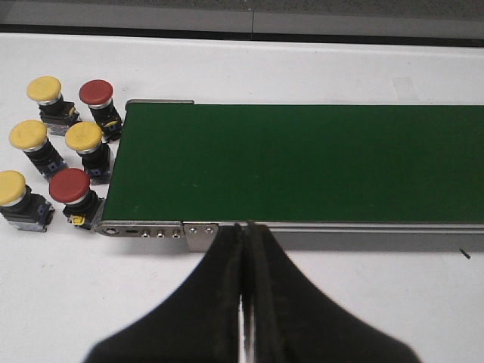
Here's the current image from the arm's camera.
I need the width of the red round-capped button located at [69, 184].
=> About 3.7cm
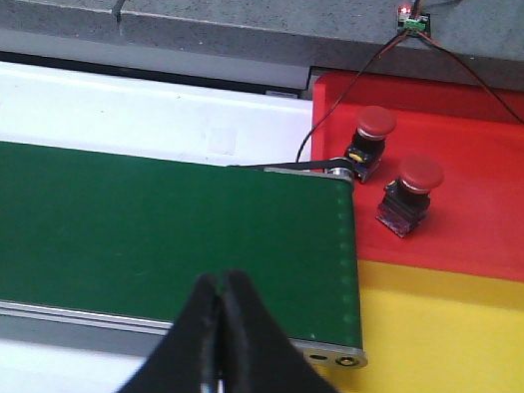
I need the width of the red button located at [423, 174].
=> About 3.4cm
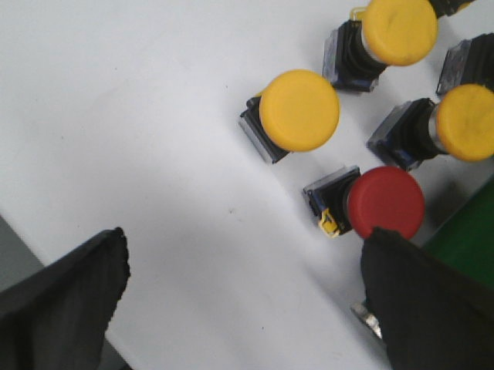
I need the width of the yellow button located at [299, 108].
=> About 3.8cm
